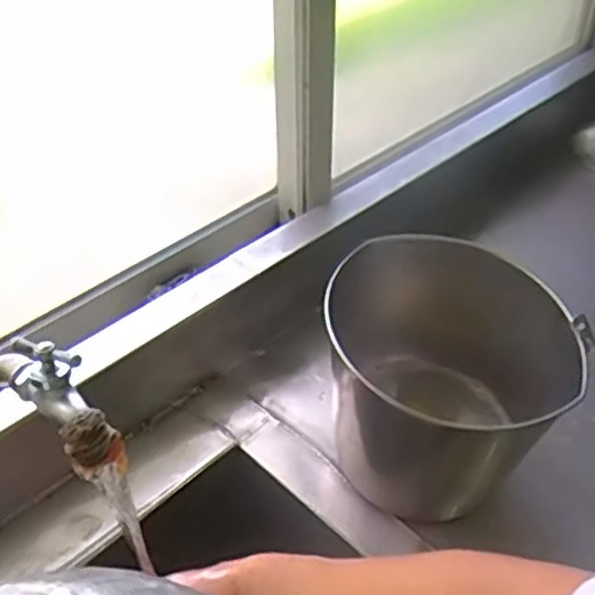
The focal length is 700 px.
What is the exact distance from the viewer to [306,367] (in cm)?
81.7

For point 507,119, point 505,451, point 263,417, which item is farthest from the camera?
point 507,119

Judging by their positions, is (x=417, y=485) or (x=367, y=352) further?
(x=367, y=352)

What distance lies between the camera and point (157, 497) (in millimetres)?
685

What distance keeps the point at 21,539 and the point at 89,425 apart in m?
0.255

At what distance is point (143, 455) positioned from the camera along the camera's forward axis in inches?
28.46

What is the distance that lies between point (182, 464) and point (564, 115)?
2.728ft

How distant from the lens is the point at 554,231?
40.44 inches

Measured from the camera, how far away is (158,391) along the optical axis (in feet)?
2.623

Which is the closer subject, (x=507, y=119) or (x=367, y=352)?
(x=367, y=352)

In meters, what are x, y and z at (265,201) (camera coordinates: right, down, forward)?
(-0.042, -0.127, 0.931)

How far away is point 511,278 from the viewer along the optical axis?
2.183 ft

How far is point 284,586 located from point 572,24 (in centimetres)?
115.5

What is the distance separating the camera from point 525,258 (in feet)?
3.333

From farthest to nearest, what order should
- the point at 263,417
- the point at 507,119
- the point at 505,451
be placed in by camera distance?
the point at 507,119 > the point at 263,417 > the point at 505,451

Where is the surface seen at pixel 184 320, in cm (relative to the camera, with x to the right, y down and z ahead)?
(-12.7, 2.6, 79.1)

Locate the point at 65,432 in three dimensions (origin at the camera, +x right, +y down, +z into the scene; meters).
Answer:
(-0.158, 0.092, 0.477)

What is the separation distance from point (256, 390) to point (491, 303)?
10.97 inches

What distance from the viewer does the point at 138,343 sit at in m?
0.785

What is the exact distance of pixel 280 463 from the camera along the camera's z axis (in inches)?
28.17

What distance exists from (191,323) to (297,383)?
13.9 centimetres

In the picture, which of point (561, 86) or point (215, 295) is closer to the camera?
point (215, 295)

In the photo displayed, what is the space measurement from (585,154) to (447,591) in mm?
895
